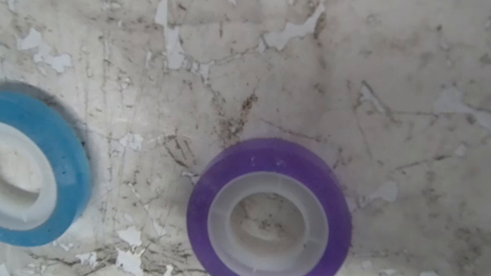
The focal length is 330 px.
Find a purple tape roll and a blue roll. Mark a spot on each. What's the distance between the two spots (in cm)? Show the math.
Purple tape roll: at (260, 166), depth ≈ 10.0 cm
Blue roll: at (21, 217), depth ≈ 12.3 cm
Difference across the image ≈ 9.1 cm
Depth difference = 12.3 - 10.0 = 2.3 cm
Total distance = √(difference across the image² + depth difference²) = √(9.1² + 2.3²) = 9.4 cm
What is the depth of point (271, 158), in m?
0.100
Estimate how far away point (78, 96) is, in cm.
11.2
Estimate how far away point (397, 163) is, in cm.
10.4
